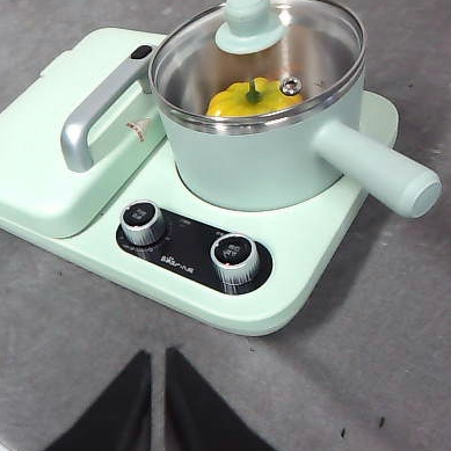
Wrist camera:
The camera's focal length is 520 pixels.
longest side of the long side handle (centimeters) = 9
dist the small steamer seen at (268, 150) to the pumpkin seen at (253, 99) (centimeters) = 6
